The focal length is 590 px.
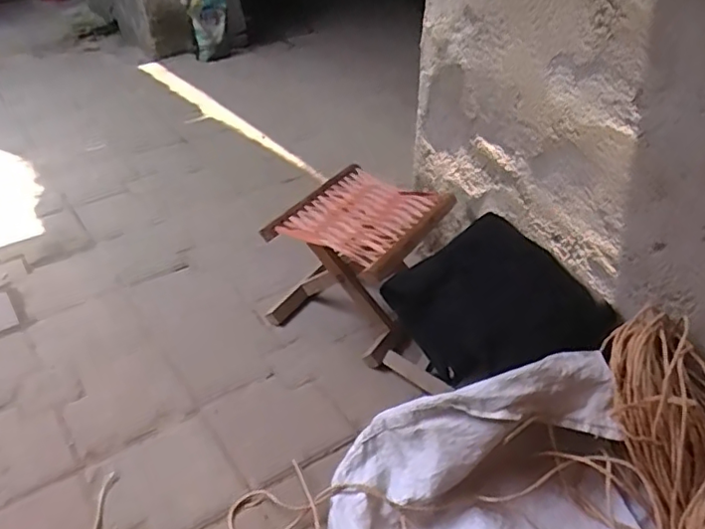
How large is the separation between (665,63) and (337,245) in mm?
587

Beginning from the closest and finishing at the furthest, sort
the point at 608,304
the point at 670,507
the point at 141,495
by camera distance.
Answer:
the point at 670,507
the point at 141,495
the point at 608,304

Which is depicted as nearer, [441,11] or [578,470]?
[578,470]

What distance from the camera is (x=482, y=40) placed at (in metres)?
1.069

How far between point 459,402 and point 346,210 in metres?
0.447

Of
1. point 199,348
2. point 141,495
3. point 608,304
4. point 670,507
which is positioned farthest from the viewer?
point 199,348

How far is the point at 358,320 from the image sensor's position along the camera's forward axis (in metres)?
1.232

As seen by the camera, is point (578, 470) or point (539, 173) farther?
point (539, 173)

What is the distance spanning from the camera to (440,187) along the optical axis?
51.11 inches

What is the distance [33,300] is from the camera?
49.19 inches

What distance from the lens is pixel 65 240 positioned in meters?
1.474

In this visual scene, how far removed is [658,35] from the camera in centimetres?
80.7

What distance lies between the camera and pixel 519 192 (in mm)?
1127

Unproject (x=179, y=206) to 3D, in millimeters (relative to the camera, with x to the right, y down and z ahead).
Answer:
(-465, -156, 1582)

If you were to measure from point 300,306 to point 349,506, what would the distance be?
1.624ft

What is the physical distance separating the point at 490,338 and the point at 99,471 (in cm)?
65.3

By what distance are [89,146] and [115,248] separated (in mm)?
778

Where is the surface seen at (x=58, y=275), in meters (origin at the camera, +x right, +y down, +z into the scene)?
(-0.678, 0.026, 1.355)

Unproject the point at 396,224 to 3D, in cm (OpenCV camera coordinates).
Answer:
(8.6, -7.9, 116.0)

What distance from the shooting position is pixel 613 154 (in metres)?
0.939

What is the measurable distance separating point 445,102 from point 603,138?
1.209 feet

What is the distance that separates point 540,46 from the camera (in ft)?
3.222

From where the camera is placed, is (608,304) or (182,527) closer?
(182,527)
